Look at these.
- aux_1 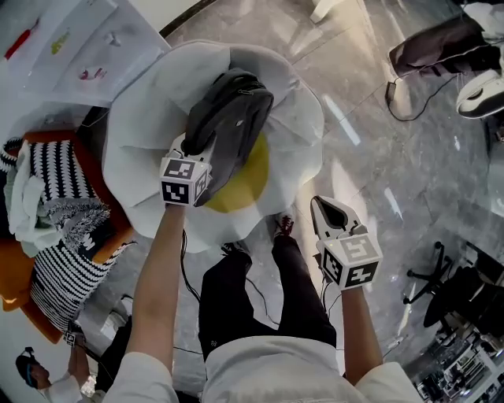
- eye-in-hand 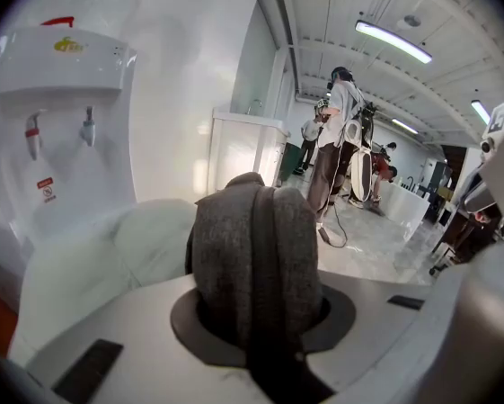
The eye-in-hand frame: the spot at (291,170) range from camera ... 219.0 cm
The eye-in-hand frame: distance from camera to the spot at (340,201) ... 204.2 cm
